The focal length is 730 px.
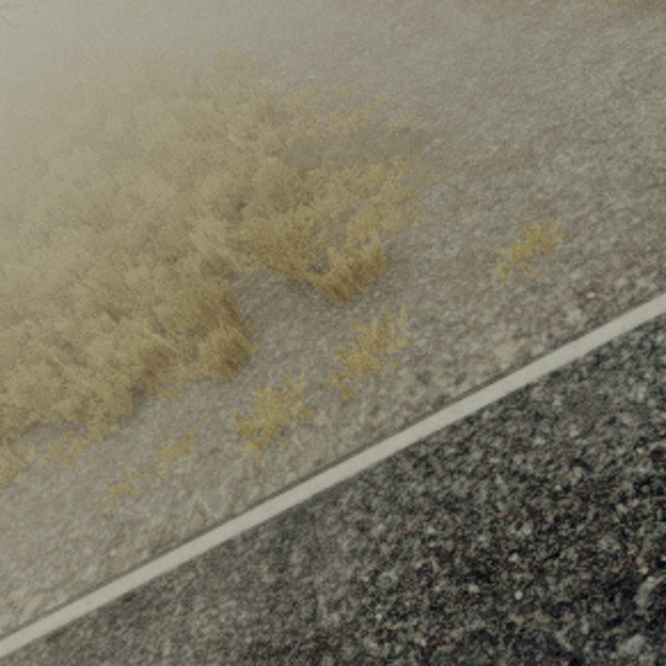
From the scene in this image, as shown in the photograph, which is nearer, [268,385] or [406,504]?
[406,504]

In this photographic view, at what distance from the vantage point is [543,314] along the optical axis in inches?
196

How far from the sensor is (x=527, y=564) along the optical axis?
3437 mm

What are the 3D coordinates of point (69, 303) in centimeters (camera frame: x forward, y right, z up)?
(1016, -319, 33)

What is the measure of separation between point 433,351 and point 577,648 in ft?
8.93

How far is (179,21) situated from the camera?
2079 cm

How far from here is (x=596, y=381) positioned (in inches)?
160

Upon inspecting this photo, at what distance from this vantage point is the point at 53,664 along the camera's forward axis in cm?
497

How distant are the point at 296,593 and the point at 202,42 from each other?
50.8ft

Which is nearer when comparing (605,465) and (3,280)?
(605,465)

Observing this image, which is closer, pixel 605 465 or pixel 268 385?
pixel 605 465

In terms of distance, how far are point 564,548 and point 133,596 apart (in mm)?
2986

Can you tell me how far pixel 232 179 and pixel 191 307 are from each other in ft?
9.29

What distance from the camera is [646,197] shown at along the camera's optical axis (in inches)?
207

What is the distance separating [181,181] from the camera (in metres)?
10.6

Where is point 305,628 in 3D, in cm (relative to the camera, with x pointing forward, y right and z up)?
(397, -13, -161)

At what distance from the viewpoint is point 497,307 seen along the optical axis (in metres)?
5.32

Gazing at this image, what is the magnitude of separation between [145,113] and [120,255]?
4.77 meters

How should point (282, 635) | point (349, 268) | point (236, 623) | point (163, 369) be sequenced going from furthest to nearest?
1. point (163, 369)
2. point (349, 268)
3. point (236, 623)
4. point (282, 635)

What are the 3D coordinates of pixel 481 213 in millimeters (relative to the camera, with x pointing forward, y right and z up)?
(6339, 1328, 1029)

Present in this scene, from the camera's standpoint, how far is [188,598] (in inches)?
185

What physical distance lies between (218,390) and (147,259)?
9.29 feet

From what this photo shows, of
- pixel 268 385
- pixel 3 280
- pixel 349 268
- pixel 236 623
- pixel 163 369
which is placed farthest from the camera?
pixel 3 280
